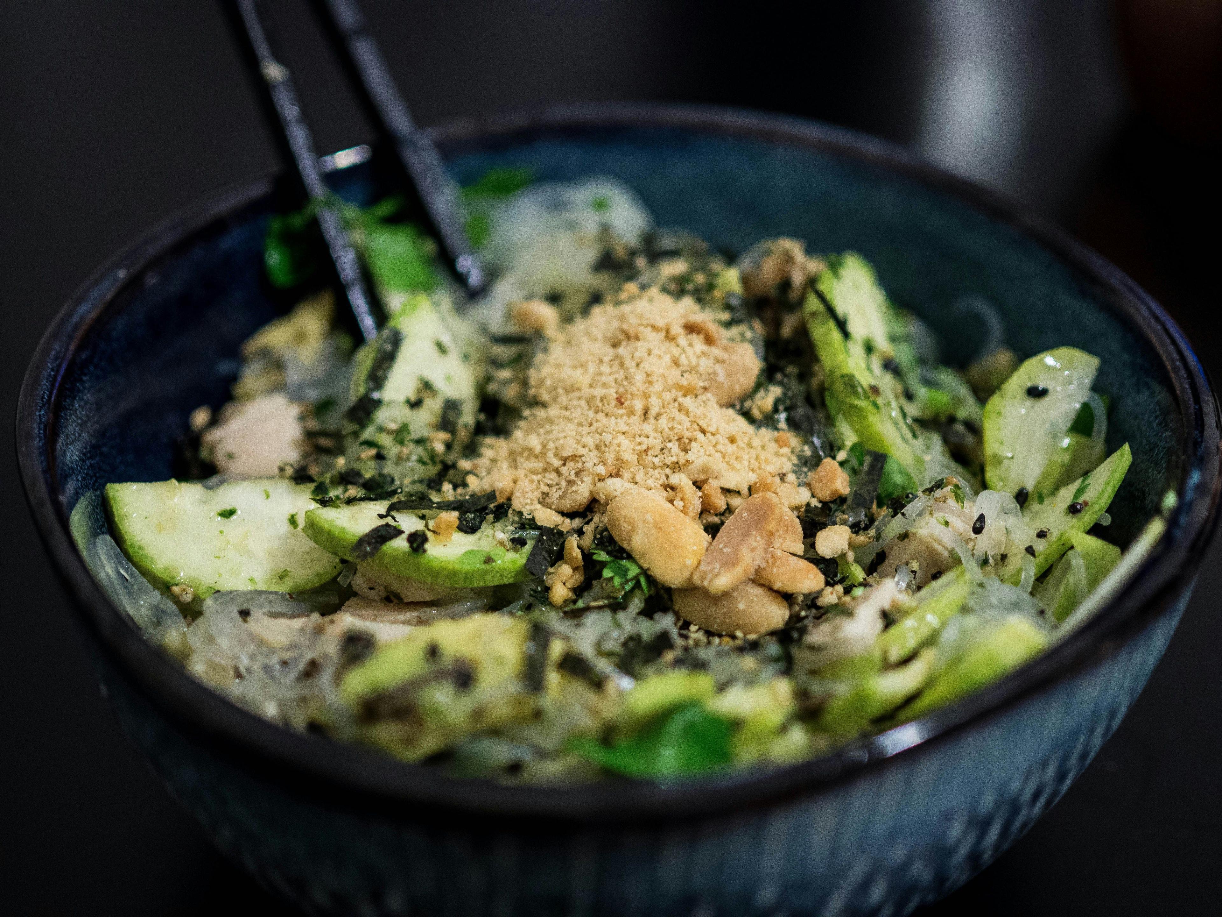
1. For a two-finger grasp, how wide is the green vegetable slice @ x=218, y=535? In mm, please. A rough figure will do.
18
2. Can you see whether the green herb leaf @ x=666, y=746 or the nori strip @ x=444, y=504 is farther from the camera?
nori strip
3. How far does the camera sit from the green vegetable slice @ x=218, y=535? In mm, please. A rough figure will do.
227
